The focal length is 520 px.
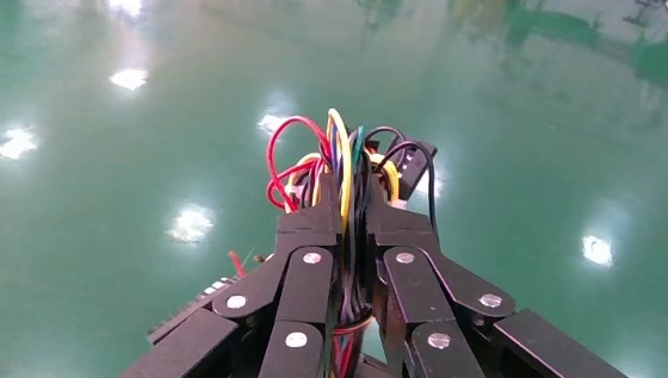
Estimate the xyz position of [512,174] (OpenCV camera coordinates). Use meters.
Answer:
(0.807, -0.066, 2.393)

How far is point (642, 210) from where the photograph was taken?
2.394 meters

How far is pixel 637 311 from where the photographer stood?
73.91 inches

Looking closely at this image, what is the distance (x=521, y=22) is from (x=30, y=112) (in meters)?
3.564

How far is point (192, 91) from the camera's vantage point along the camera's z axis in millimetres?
2294

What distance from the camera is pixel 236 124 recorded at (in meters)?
2.175

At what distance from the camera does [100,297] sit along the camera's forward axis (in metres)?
1.438

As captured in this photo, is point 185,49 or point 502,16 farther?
point 502,16

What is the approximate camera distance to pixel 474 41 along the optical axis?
354.9cm

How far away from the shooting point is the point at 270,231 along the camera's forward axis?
1.751 metres

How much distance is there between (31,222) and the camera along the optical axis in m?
1.578

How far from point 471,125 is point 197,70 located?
138.2 centimetres

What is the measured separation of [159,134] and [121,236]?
54.7 centimetres

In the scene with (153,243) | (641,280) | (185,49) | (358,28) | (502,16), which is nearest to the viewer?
(153,243)

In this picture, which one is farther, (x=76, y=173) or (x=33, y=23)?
(x=33, y=23)

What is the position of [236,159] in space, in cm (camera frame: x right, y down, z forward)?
(-37.8, -11.6, 200.1)

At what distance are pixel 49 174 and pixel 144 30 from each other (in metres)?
1.164

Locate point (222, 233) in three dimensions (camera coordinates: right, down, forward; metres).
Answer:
(-0.369, 0.145, 1.703)

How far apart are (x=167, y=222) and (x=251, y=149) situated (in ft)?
1.658

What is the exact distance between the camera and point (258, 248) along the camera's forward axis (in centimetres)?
168.8

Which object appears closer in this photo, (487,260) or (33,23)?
(487,260)

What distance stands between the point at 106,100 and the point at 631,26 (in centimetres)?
458.0

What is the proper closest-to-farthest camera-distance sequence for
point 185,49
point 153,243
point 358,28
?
point 153,243, point 185,49, point 358,28
